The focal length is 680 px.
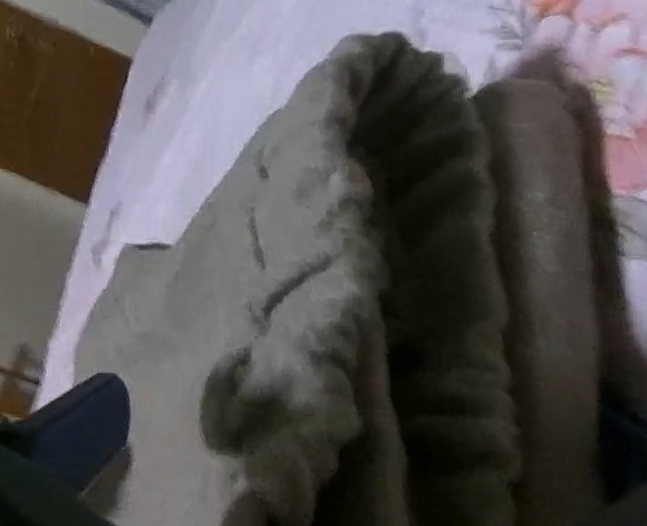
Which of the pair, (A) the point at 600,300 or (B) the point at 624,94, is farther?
(B) the point at 624,94

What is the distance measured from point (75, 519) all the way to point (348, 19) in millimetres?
293

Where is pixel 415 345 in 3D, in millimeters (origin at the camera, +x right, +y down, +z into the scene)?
(15, 14, 114)

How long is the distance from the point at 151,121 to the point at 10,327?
184.0 centimetres

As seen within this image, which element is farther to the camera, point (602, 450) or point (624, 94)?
point (624, 94)

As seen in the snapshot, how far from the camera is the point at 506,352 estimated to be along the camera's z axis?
0.112m

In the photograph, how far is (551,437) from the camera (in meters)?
0.102

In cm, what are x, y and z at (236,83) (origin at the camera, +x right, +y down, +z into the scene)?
(-6.6, -13.4, 49.3)

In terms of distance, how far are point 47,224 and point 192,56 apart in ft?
7.048

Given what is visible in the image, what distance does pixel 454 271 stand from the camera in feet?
0.384

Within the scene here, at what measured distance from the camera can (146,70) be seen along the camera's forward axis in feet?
4.039

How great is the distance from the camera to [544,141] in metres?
0.126

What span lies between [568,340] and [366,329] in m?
0.034

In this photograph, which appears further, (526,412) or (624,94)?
(624,94)

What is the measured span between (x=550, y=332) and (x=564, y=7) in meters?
0.102

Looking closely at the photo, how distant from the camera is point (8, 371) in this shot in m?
2.203

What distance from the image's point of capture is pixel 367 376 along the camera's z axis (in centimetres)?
10.5

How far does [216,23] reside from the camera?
0.715m

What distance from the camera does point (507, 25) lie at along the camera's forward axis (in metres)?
0.188

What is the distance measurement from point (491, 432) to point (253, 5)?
0.517 m

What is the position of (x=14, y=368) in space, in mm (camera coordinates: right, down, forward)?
(-1161, 406, 2340)
